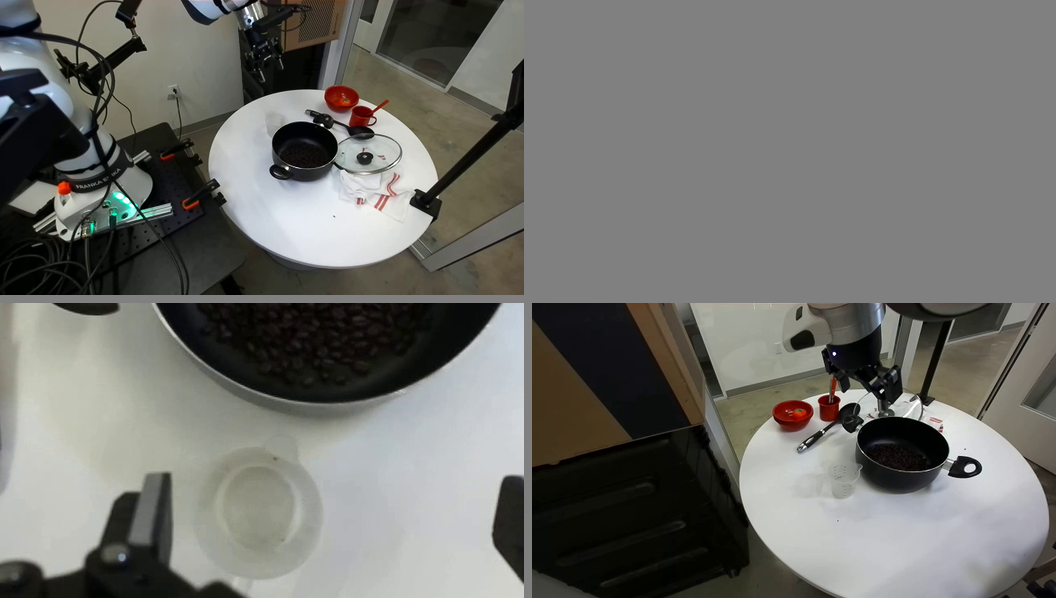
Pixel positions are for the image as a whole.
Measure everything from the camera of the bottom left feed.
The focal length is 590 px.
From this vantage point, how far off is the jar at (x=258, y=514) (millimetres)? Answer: It's 468 mm away.
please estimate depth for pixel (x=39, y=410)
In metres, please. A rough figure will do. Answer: Looks like 0.48 m.
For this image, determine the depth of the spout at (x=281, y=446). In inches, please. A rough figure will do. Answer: Depth: 19 in.
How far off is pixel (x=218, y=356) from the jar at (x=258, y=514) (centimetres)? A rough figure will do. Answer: Straight line: 13 cm.
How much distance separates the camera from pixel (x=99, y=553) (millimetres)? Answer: Around 114 mm.
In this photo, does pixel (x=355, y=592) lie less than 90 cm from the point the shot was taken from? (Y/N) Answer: Y.
